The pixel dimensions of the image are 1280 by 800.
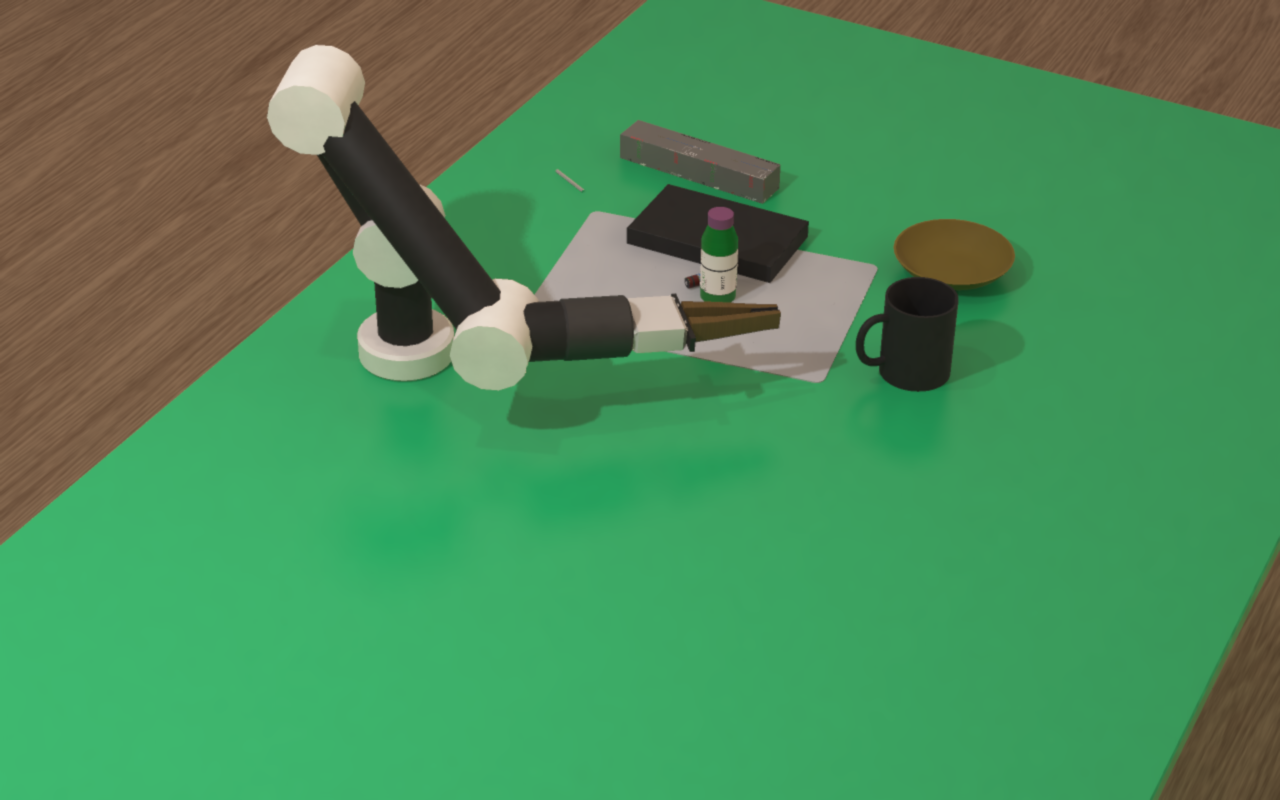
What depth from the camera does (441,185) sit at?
116.46 inches

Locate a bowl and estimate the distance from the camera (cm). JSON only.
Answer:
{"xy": [954, 252], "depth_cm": 283.6}

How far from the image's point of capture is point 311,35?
493.5 cm

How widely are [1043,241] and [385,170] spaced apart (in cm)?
88.2

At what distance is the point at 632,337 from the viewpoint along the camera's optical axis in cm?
248.1

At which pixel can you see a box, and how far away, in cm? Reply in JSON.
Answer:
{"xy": [687, 224], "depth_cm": 284.0}

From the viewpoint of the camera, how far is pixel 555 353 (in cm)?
247.3

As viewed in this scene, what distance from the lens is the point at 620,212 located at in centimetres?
291.0

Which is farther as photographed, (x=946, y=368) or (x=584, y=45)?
(x=584, y=45)

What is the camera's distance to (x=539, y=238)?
2859 mm

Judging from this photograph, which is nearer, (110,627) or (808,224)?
(110,627)

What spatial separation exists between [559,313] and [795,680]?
497mm

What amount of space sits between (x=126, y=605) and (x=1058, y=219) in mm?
1281

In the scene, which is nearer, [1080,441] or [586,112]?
[1080,441]

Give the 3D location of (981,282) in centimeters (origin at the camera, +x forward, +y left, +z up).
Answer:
(273.4, -40.6, 14.0)

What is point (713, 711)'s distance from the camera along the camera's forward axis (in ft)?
7.191

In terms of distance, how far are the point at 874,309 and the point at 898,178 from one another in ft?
1.008

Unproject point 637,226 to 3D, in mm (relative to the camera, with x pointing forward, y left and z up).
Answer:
(2835, 3, 214)

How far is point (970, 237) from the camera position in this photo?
2.839 meters
